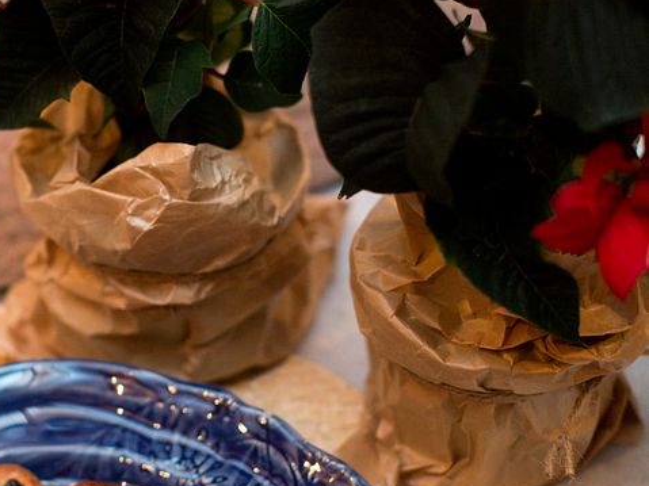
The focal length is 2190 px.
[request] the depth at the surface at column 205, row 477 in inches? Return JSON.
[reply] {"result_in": 35.6}
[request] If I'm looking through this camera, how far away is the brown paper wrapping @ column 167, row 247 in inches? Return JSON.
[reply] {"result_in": 35.6}
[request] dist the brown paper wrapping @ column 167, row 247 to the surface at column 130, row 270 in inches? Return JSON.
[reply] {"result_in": 1.1}
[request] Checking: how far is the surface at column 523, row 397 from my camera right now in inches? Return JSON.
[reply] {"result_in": 34.0}
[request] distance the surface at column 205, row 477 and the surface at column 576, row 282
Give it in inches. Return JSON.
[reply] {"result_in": 7.1}
